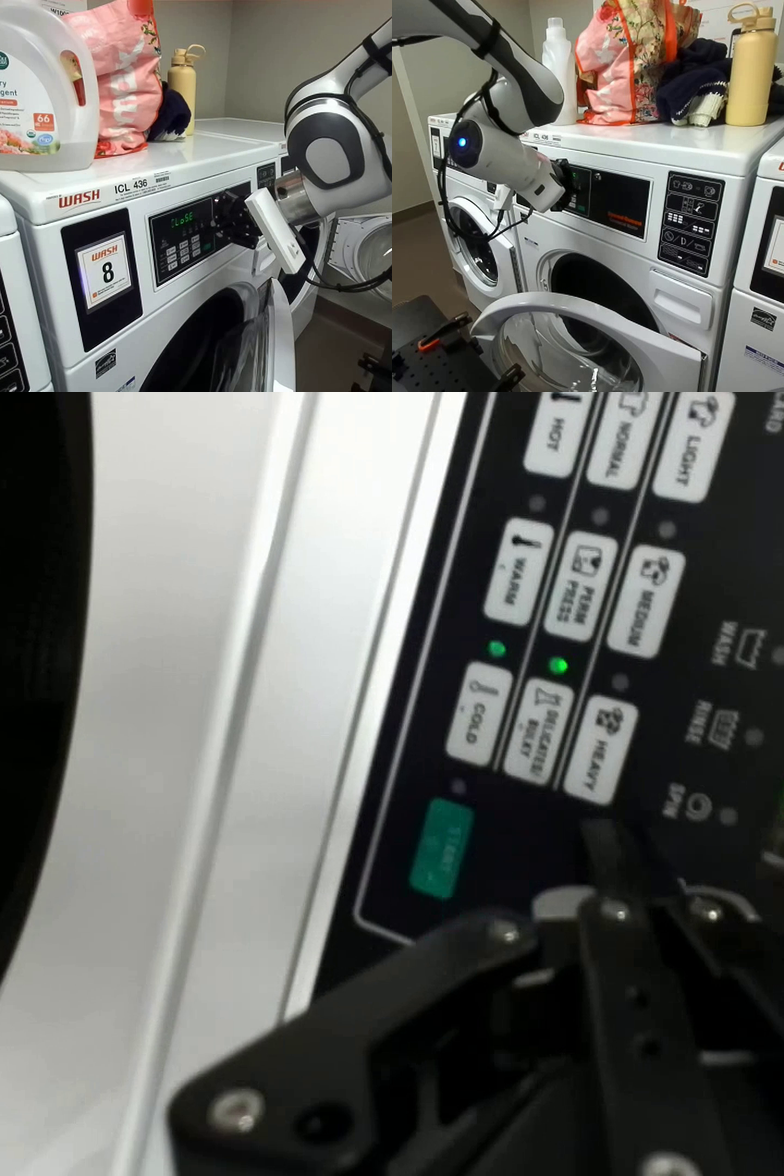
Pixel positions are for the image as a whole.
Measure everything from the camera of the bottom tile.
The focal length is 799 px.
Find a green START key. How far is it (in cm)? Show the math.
Location: (440, 848)
Edge pixels: (428, 895), (454, 801)
Apparent size = √((454 - 428)² + (895 - 801)²) = 98 px
Actual size ≈ 2.4 cm
Depth = focal length · actual size / apparent size = 799 · 2.4 / 98 = 19.6 cm
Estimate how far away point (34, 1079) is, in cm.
26.5
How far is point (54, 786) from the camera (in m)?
0.27
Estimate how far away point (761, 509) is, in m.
0.17
